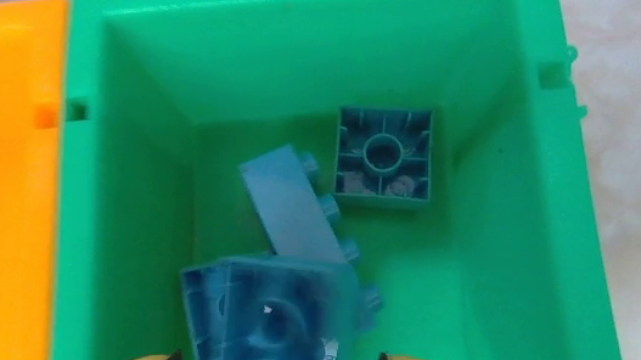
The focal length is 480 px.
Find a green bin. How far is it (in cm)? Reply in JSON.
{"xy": [130, 207], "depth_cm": 13.2}
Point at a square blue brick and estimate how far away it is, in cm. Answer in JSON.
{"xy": [384, 157], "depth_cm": 16.7}
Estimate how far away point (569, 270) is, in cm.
9.8
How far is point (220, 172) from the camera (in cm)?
19.2
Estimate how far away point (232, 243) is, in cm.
18.6
